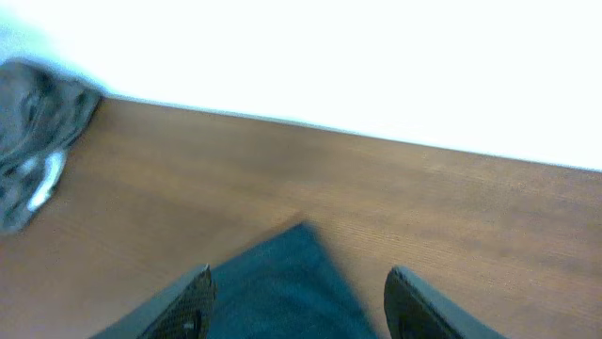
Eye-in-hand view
- How far away from the viewer does the point at x=265, y=117 sit?
- 0.441 meters
- Which is further off, the point at x=397, y=84 or the point at x=408, y=169?
- the point at x=408, y=169
- How far from the camera would you say the point at x=403, y=109 is?
- 0.337 meters
